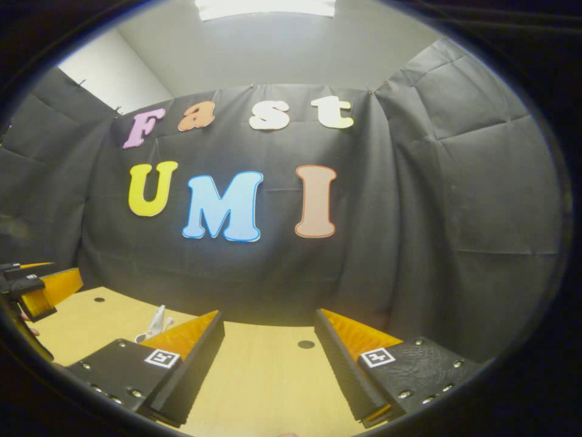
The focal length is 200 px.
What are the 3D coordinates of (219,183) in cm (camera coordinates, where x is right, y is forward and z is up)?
(-33.0, 85.7, 18.8)

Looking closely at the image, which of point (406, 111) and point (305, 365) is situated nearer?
point (305, 365)

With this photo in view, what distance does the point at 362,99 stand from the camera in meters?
0.995

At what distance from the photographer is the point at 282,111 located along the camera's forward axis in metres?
0.962

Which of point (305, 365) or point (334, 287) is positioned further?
point (334, 287)

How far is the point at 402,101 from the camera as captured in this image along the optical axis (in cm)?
78.9

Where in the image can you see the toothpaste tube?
(158, 319)

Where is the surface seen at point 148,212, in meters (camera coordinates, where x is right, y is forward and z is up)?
(-0.737, 0.822, 0.040)

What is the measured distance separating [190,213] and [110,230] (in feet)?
1.978

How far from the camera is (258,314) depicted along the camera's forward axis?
0.751 m

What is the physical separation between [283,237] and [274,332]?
1.428 ft

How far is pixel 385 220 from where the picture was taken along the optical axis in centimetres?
80.8

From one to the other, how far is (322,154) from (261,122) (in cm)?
39.5

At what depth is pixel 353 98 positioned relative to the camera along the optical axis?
39.30 inches

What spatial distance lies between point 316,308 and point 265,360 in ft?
1.312

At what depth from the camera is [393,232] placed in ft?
2.587

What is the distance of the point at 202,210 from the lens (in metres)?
0.830

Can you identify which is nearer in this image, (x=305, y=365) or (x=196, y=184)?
(x=305, y=365)
